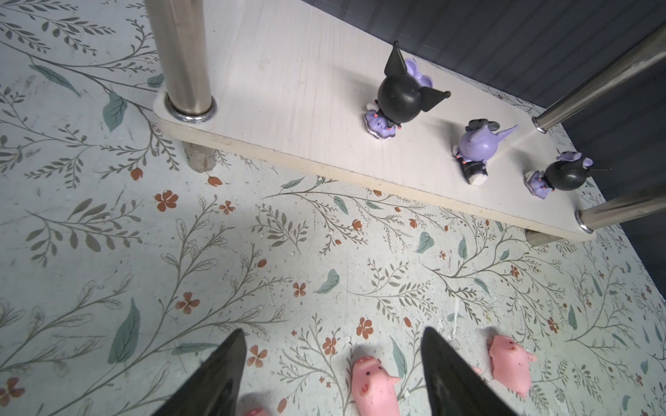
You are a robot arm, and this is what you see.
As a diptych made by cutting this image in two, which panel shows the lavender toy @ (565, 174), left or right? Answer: Right
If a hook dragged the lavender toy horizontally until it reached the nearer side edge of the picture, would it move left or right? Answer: Right
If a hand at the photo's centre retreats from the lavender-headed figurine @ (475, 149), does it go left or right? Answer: Left
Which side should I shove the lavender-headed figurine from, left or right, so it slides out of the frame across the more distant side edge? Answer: Right
